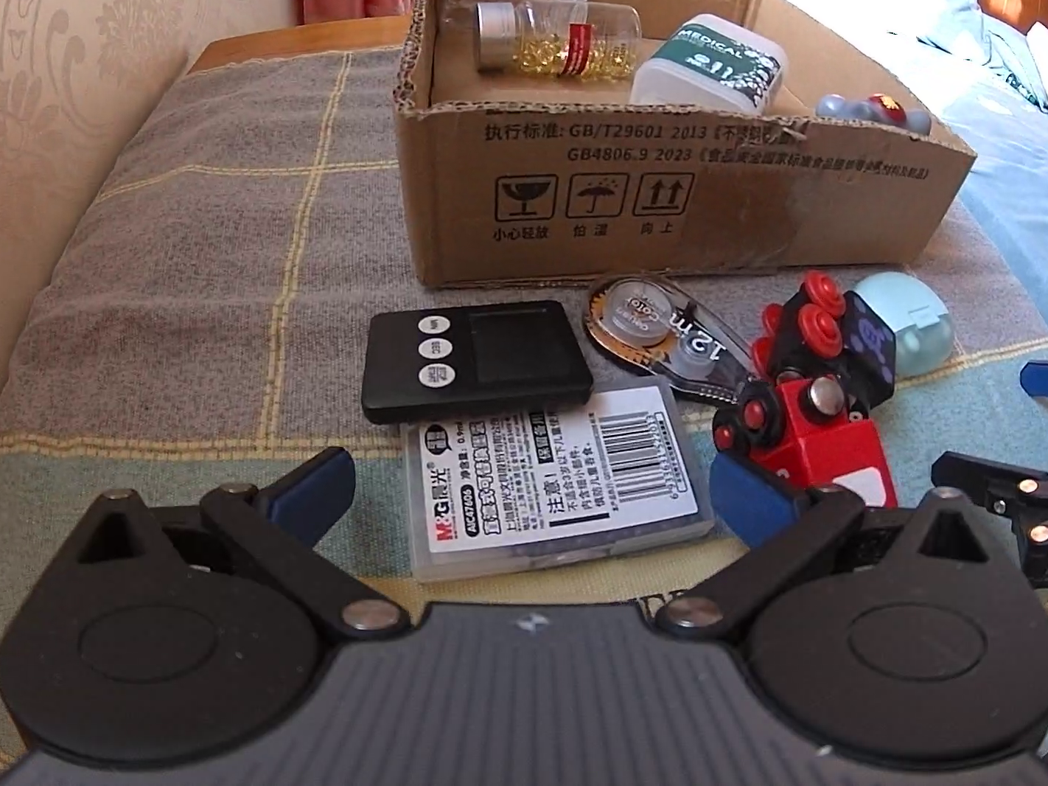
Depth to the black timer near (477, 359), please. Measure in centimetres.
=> 17.2 centimetres
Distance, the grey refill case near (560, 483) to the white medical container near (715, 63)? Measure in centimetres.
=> 20.6 centimetres
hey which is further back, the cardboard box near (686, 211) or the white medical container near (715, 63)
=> The white medical container
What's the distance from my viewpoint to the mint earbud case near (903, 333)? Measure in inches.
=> 7.4 inches
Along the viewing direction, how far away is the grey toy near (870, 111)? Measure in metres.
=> 0.177 metres
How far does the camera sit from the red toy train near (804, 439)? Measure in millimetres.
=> 121 millimetres
